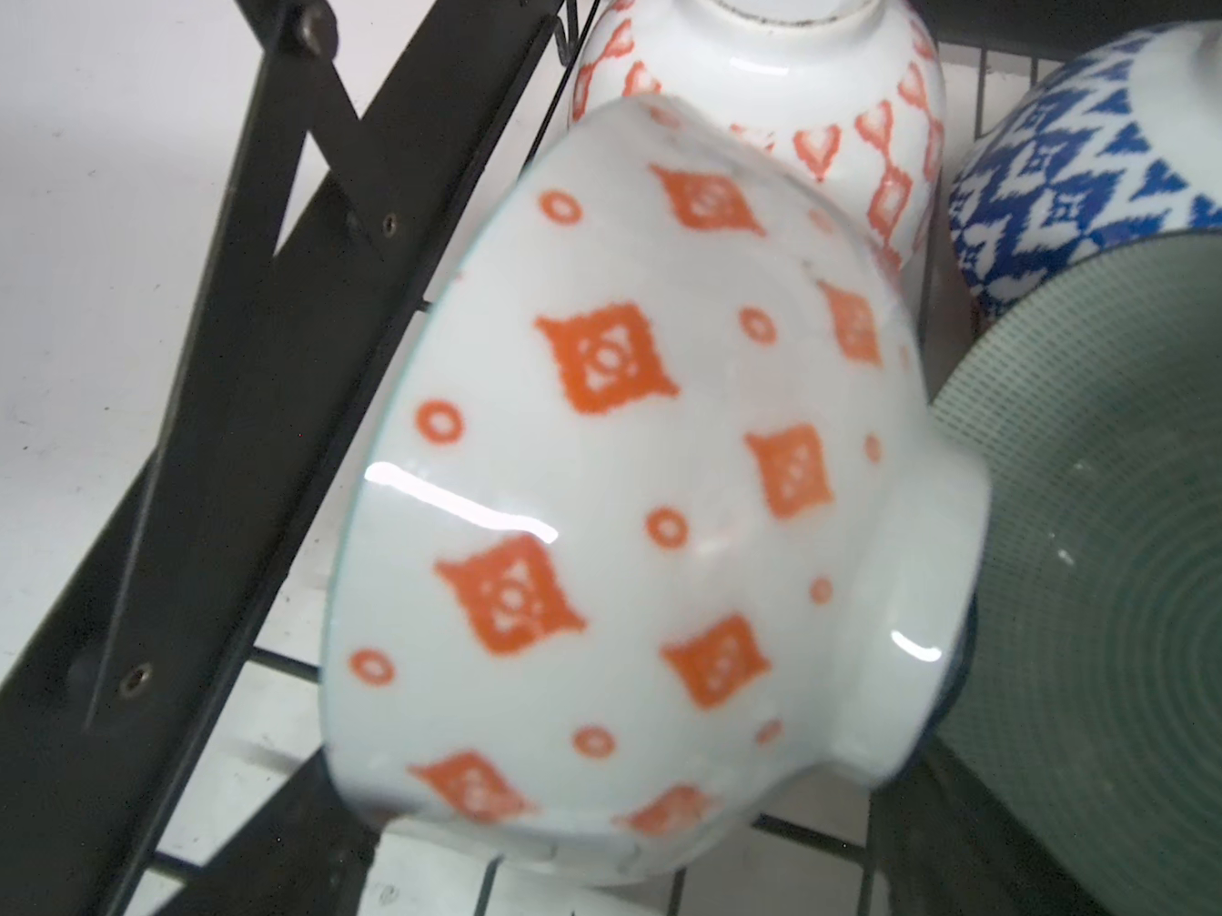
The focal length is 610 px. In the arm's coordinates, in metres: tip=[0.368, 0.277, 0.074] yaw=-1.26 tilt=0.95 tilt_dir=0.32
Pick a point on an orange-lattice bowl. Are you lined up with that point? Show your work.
Orange-lattice bowl: at (782, 37)
Where the gripper would land, going straight down: (633, 737)
Offset right in the image: about 0.032 m
Offset up in the image: about 0.129 m
Image right, in the arm's axes = (cos(yaw), sin(yaw)) = (cos(-1.26), sin(-1.26)) = (0.306, -0.952)
Image up, in the arm's axes = (-sin(yaw), cos(yaw)) = (0.952, 0.306)
Move = offset right * image right + offset up * image up = 0.032 * (0.306, -0.952) + 0.129 * (0.952, 0.306) = (0.133, 0.009) m
Goal = tip + move = (0.368, 0.277) + (0.133, 0.009) = (0.501, 0.286) m
Length of the move = sqrt(0.133^2 + 0.009^2) = 0.133 m
Lined up (within 0.02 m)? 0.133 >= 0.02, so no
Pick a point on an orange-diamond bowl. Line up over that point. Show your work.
Orange-diamond bowl: at (613, 510)
Where the gripper would land, going straight down: (633, 737)
Offset right in the image: about -0.002 m
Offset up in the image: about 0.017 m
Image right, in the arm's axes = (cos(yaw), sin(yaw)) = (cos(-1.26), sin(-1.26)) = (0.306, -0.952)
Image up, in the arm's axes = (-sin(yaw), cos(yaw)) = (0.952, 0.306)
Move = offset right * image right + offset up * image up = -0.002 * (0.306, -0.952) + 0.017 * (0.952, 0.306) = (0.016, 0.007) m
Goal = tip + move = (0.368, 0.277) + (0.016, 0.007) = (0.384, 0.284) m
Length of the move = sqrt(0.016^2 + 0.007^2) = 0.017 m
Lined up to begin with (within 0.02 m)? 0.017 < 0.02, so yes
